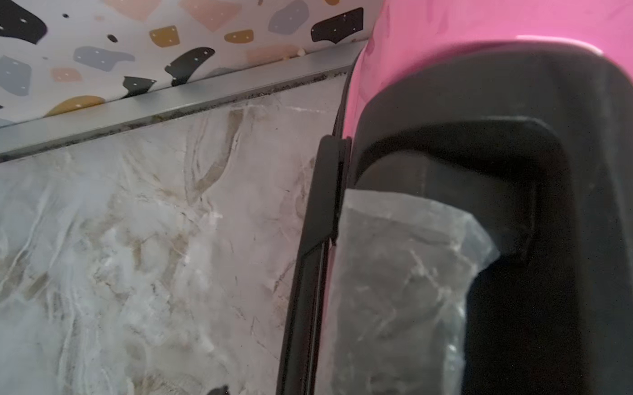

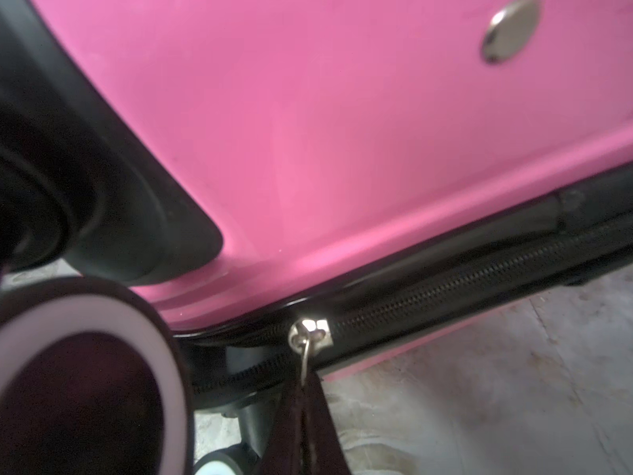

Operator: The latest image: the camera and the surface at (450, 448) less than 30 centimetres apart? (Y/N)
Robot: Y
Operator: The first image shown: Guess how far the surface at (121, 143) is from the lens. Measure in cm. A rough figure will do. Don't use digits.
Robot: twenty-nine centimetres
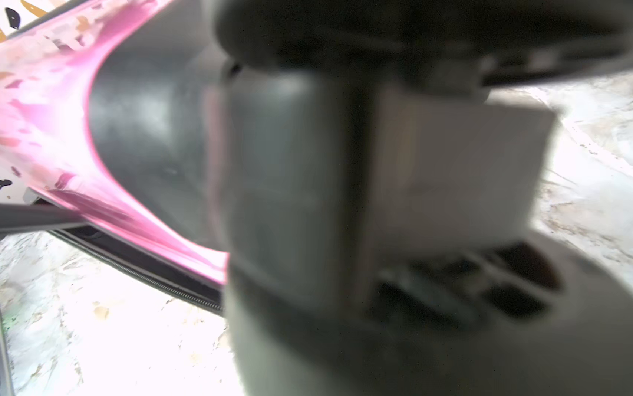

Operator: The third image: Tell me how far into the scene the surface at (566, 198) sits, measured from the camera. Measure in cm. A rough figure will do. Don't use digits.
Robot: twenty-two centimetres
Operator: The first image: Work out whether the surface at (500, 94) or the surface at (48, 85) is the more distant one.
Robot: the surface at (48, 85)
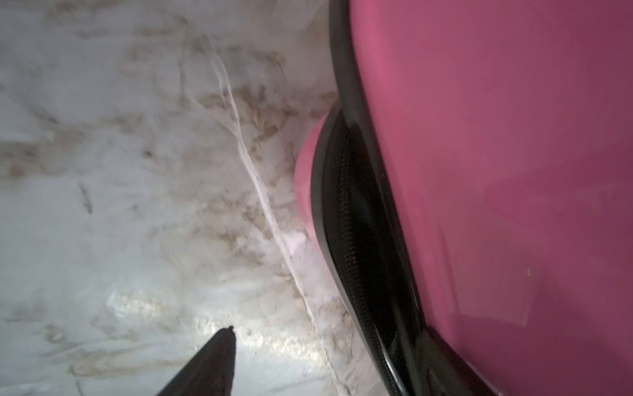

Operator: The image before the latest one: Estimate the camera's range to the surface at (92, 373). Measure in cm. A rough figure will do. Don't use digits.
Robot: twenty-six centimetres
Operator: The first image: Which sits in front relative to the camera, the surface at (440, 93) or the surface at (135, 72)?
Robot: the surface at (440, 93)
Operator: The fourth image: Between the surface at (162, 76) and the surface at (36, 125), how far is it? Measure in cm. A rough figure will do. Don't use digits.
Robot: seven centimetres
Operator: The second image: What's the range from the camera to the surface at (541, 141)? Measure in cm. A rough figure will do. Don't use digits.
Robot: seven centimetres
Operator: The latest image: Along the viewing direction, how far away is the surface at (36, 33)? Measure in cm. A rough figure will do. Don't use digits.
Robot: fourteen centimetres
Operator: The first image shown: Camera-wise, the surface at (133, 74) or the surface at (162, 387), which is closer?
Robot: the surface at (162, 387)
